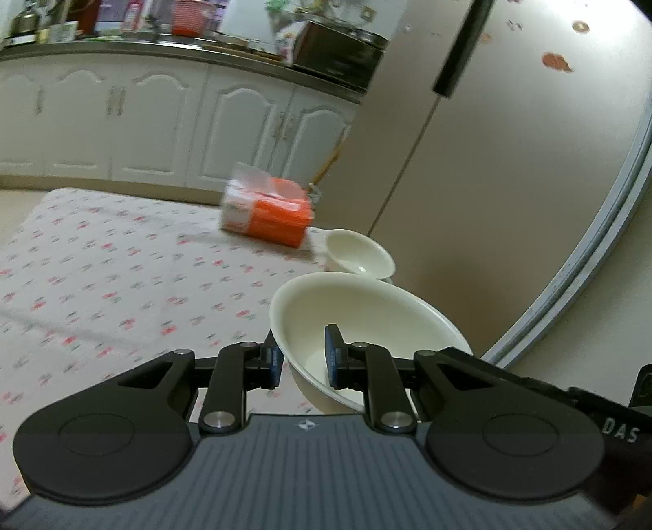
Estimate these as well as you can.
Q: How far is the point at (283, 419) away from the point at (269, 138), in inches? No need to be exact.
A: 48 inches
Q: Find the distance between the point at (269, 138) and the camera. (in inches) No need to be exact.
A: 45 inches
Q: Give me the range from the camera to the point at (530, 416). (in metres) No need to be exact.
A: 0.05 metres
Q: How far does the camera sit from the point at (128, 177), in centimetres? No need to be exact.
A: 109 centimetres
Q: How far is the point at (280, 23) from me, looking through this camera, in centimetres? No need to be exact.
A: 117 centimetres
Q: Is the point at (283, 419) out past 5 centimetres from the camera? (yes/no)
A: Yes
